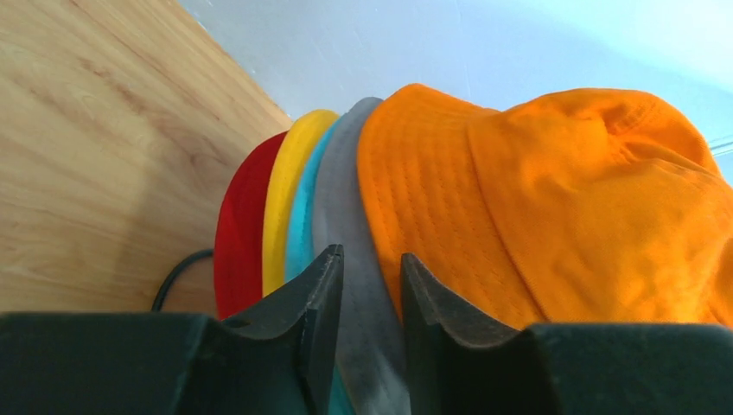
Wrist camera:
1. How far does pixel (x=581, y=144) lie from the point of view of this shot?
Pixel (x=581, y=144) sits about 159 millimeters away.
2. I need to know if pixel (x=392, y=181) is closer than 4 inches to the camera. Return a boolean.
false
